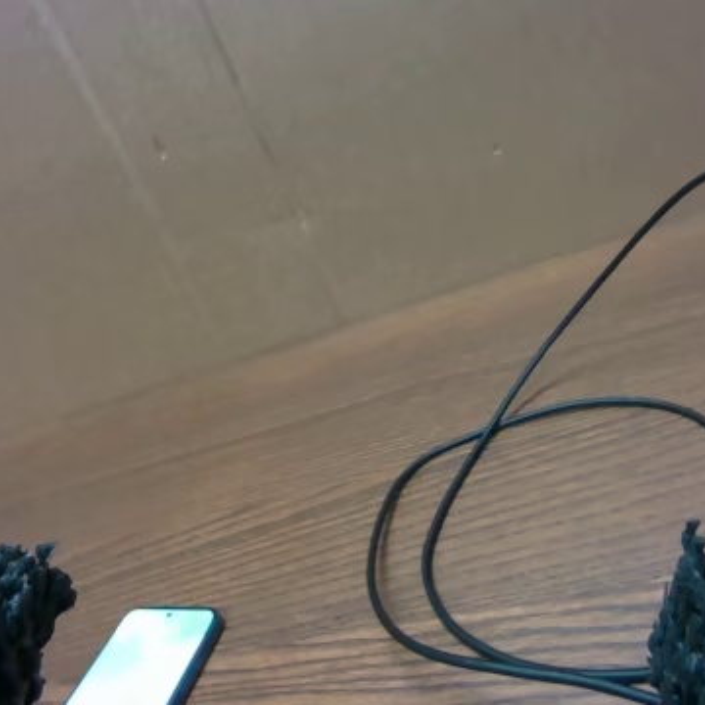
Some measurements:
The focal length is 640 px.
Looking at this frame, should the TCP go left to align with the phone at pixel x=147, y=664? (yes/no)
Yes.
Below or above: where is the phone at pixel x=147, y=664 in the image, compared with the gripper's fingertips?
Below.
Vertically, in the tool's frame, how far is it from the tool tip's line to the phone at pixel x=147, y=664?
Down by 8.9 in.
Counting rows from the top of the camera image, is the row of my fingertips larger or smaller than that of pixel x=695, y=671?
Smaller.
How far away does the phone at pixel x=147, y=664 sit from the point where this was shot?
13.5 in.
